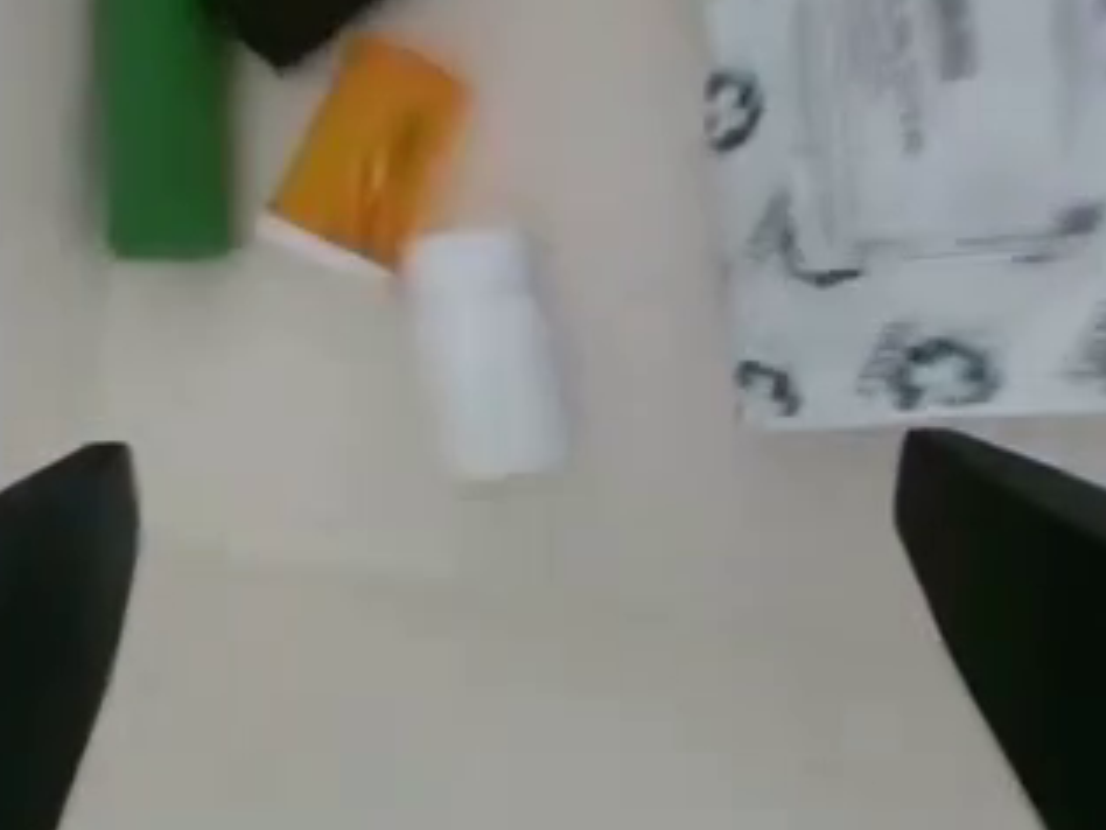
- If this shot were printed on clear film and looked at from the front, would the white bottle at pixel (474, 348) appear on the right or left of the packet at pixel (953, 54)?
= left
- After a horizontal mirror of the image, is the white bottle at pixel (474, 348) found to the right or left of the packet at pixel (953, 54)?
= right
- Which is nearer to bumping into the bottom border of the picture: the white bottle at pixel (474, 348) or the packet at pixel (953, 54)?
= the white bottle
